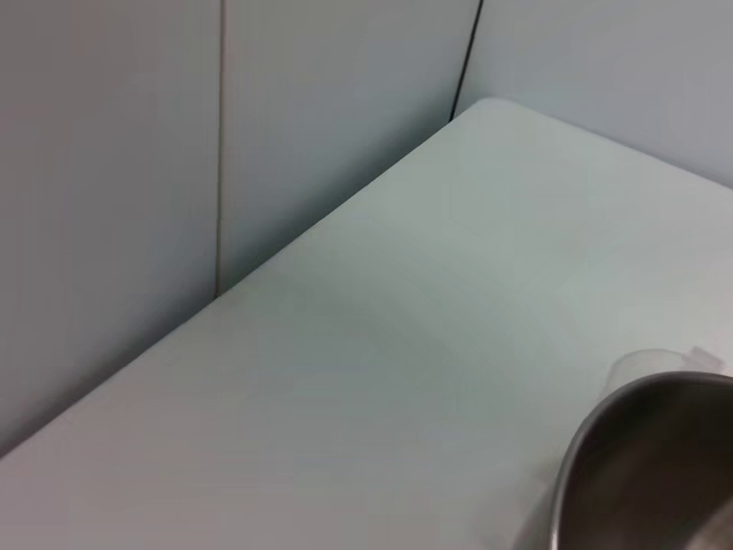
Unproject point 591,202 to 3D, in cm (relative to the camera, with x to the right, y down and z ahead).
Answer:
(19.7, -6.4, 59.5)

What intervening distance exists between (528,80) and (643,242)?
0.22 metres

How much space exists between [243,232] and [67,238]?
0.504 feet

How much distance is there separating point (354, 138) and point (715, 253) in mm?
303

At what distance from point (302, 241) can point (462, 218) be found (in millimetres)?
134

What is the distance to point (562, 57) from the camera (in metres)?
0.67

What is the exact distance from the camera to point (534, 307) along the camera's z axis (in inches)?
19.00

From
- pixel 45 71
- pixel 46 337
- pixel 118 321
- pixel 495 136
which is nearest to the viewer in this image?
pixel 45 71

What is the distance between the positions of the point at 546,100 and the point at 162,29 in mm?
482

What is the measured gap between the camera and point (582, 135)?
0.68 metres

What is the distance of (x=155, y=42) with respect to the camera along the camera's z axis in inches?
12.05

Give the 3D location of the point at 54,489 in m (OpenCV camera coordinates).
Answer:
(-0.144, 0.101, 0.334)

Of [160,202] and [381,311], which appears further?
[381,311]

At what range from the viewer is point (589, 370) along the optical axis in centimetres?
44.6

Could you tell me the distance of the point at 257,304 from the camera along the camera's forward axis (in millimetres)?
446

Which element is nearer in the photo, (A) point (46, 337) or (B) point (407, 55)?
(A) point (46, 337)

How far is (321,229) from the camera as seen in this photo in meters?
0.51

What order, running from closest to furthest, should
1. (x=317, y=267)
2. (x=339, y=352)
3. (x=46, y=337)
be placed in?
(x=46, y=337) → (x=339, y=352) → (x=317, y=267)

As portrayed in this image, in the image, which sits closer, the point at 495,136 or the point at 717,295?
the point at 717,295

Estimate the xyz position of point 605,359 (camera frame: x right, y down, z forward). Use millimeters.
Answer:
(160, 53, 455)

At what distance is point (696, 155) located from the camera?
652 mm

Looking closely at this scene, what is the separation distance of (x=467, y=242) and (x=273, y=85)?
0.20 m

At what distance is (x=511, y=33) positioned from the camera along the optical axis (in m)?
0.68
